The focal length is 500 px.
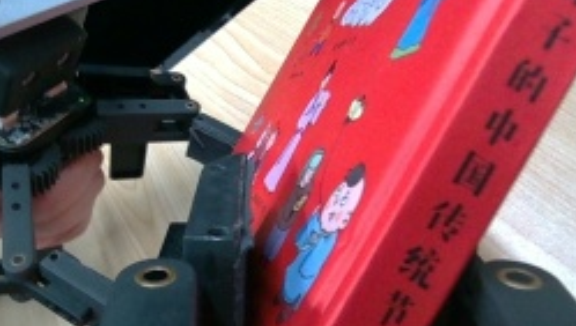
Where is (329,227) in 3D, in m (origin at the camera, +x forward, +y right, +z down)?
(0.073, 0.006, 0.009)

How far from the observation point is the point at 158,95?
0.844 feet

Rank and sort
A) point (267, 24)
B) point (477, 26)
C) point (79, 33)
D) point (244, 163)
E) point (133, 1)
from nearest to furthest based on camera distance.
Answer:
point (477, 26) < point (244, 163) < point (79, 33) < point (267, 24) < point (133, 1)

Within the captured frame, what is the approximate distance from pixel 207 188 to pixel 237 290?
0.88 inches

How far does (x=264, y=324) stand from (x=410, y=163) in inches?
1.40

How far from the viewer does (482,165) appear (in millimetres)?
62

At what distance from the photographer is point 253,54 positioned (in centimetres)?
37.5

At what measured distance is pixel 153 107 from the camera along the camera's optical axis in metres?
0.237

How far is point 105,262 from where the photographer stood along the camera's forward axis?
305 millimetres

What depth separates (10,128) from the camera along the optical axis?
0.628ft

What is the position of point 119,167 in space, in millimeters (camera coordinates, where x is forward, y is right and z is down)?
(255, -87, 2)

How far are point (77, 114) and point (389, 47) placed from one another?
16.7 cm

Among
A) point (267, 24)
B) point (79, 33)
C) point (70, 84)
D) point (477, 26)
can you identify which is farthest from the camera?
point (267, 24)

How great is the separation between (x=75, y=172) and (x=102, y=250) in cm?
10.1

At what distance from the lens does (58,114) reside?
0.205 meters

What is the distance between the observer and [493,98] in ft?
0.198

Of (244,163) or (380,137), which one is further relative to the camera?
(244,163)

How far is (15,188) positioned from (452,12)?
17.2cm

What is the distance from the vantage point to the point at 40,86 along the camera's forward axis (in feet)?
0.643

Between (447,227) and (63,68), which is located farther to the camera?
(63,68)

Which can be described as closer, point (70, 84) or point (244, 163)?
point (244, 163)

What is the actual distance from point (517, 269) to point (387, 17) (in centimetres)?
5.0

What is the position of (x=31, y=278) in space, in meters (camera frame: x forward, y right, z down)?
(0.164, -0.086, 0.039)
